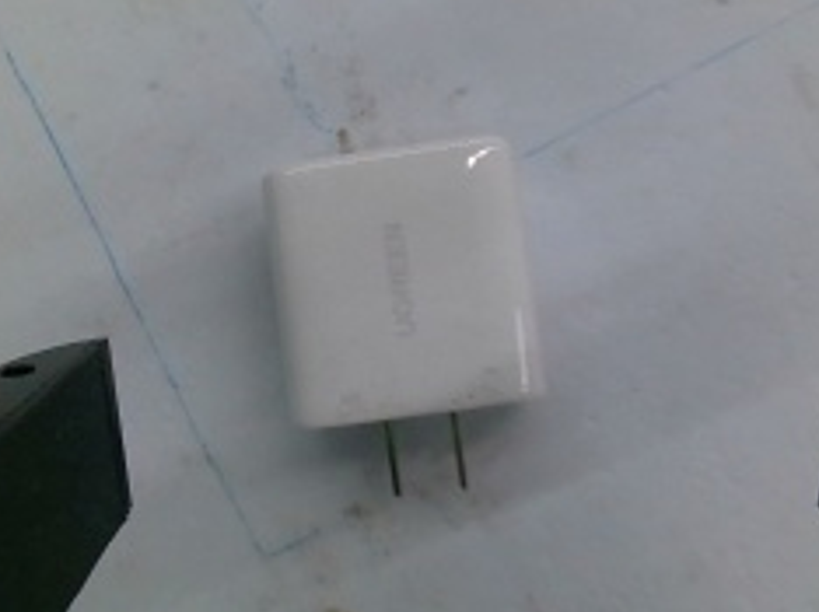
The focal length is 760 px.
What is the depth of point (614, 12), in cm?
16.3
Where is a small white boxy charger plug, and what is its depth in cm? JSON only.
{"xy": [397, 229], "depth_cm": 13.7}
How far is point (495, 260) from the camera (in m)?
0.14
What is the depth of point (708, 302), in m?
0.16
